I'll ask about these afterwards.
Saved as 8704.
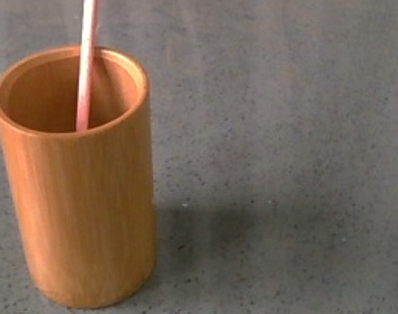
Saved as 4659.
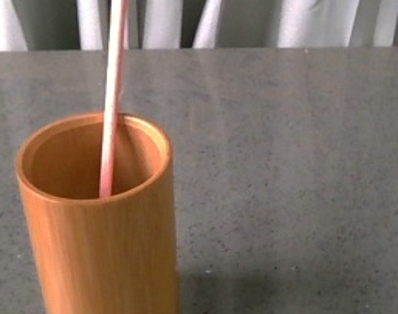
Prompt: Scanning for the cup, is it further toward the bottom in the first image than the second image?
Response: no

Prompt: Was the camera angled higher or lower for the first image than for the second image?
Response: lower

